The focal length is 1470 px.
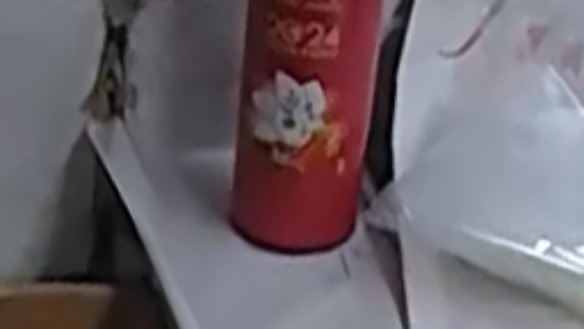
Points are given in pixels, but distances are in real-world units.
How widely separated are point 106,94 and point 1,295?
156mm

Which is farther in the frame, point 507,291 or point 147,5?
point 147,5

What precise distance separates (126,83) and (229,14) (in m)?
0.080

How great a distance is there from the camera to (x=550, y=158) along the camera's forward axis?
775 millimetres

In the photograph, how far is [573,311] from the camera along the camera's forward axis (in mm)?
721

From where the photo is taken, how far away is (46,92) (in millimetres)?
831

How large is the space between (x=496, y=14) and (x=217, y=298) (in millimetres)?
268

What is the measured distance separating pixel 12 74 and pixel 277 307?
0.699 feet

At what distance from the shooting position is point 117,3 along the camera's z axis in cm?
82.0

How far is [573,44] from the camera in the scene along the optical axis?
2.826 feet

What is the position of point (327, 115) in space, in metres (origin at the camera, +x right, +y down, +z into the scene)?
(0.018, -0.025, 0.743)

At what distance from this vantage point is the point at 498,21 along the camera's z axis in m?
0.873

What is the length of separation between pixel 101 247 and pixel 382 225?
0.223 m

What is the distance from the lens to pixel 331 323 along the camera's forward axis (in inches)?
27.89

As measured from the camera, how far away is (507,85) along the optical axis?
2.763 ft

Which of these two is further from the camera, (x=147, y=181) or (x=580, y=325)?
(x=147, y=181)

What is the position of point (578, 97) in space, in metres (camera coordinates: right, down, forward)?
(0.162, -0.039, 0.849)

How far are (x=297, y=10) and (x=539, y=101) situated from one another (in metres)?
0.189

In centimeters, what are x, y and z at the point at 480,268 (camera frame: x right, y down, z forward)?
(9.3, 5.2, 74.5)

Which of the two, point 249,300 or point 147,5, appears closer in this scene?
point 249,300

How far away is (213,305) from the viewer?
71.0cm
